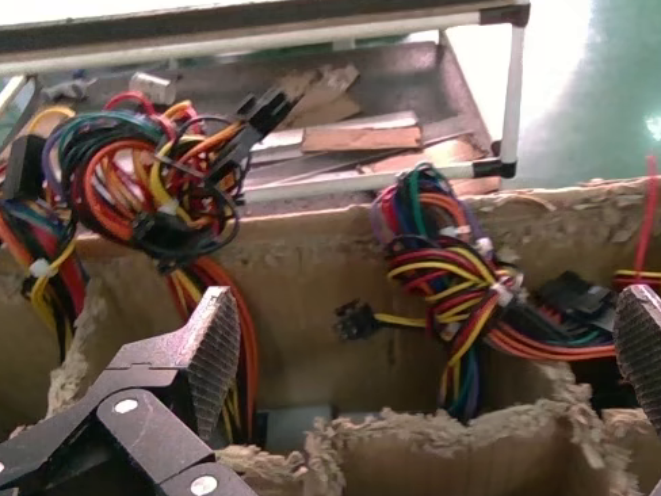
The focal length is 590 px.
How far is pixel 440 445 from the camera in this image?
0.187 meters

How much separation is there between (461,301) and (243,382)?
11.3 centimetres

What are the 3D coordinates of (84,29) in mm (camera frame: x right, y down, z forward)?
(-336, -301, 858)

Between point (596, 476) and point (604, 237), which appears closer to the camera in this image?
point (596, 476)

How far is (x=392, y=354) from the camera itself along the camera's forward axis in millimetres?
282

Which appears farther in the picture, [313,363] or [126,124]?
[313,363]

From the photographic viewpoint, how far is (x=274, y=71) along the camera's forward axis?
60.31 inches

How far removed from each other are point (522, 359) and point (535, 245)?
55mm

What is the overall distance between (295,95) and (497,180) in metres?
0.555

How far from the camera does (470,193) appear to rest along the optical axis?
108.1 cm

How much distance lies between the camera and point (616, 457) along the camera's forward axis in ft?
0.575

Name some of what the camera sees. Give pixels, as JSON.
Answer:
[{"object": "power supply", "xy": [295, 423]}]

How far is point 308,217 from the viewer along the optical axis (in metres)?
0.248

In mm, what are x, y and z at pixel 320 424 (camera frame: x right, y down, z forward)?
(-3, 59, 194)

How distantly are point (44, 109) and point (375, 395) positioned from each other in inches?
58.14

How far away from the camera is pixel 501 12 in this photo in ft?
2.666

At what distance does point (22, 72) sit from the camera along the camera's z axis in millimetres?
883

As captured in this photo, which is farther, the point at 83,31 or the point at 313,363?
the point at 83,31
